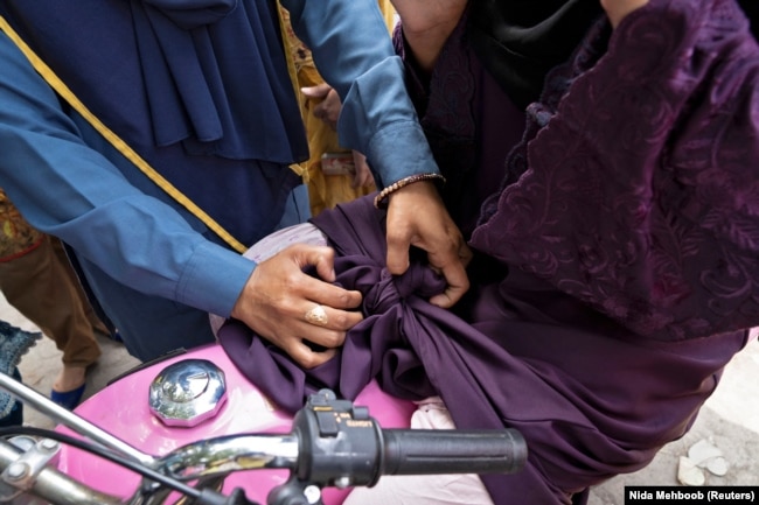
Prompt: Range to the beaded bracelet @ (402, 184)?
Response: 30.0 inches

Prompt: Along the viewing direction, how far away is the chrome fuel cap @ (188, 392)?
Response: 26.1 inches

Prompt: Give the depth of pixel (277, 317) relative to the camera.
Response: 27.7 inches

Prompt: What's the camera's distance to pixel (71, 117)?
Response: 30.9 inches

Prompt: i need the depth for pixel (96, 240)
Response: 28.9 inches

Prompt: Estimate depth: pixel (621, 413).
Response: 26.0 inches

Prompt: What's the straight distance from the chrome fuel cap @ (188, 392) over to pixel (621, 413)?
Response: 15.9 inches

